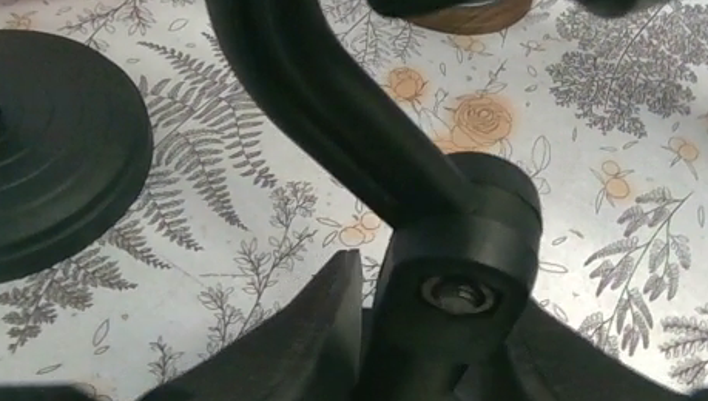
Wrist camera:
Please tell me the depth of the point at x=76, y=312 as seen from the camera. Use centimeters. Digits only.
23.3
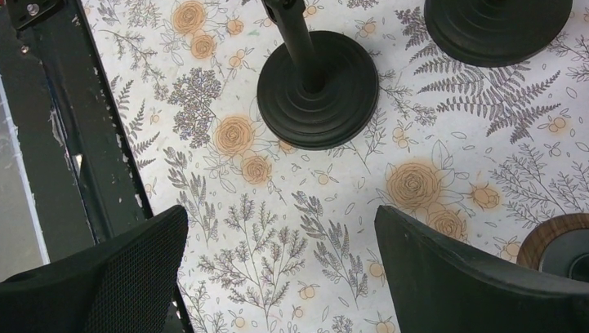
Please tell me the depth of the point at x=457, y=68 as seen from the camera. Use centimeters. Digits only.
31.3
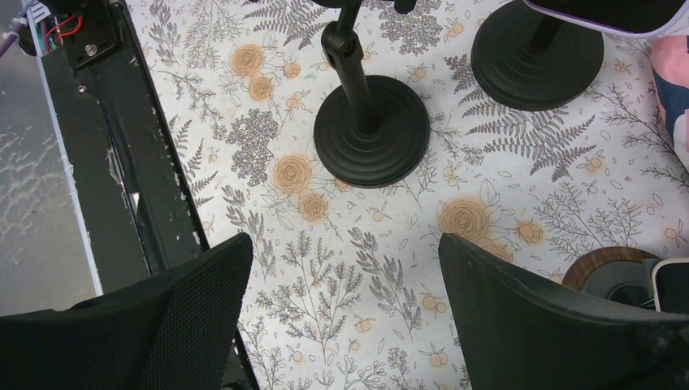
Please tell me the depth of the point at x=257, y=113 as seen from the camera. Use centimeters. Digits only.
37.8
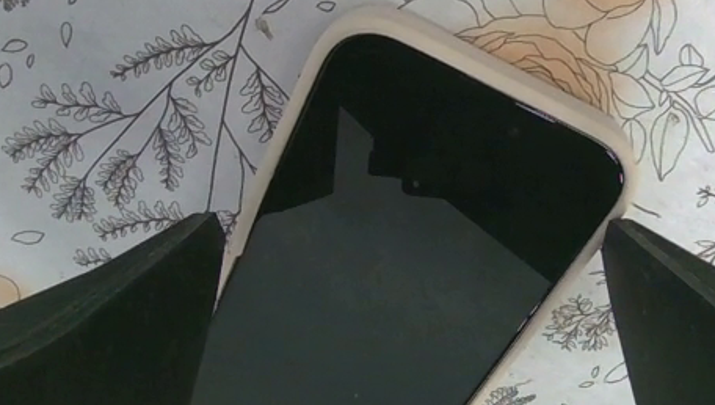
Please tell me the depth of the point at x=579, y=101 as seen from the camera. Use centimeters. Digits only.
14.1
